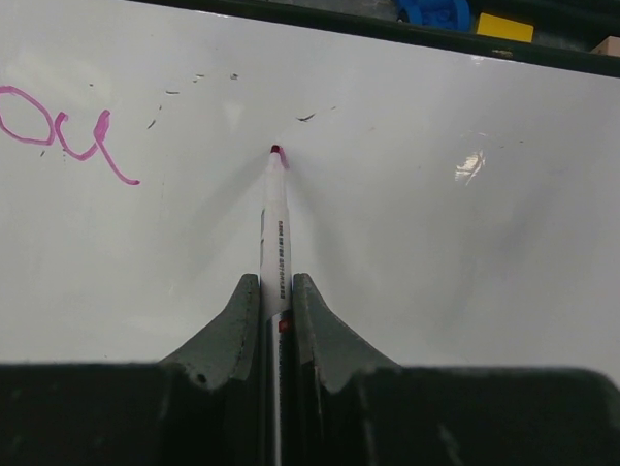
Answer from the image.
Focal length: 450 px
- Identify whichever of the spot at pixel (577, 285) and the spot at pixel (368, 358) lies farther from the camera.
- The spot at pixel (577, 285) is farther.
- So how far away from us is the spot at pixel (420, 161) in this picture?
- Roughly 18.4 centimeters from the viewpoint.
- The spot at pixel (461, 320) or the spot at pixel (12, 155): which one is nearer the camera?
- It looks like the spot at pixel (12, 155) is nearer.
